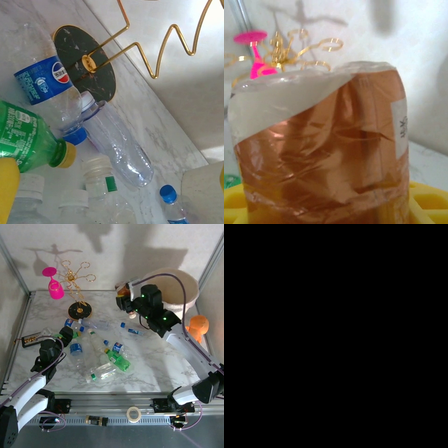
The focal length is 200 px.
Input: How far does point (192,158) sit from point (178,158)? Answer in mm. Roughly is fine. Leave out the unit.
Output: 136
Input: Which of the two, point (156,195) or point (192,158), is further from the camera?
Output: point (192,158)
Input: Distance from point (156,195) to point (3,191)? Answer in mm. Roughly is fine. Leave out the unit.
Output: 391
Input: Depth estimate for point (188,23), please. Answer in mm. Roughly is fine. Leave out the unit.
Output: 463
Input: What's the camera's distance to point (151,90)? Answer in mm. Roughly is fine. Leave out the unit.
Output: 605
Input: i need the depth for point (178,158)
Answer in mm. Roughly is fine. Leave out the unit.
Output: 581
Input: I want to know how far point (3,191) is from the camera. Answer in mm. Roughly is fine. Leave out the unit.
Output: 86
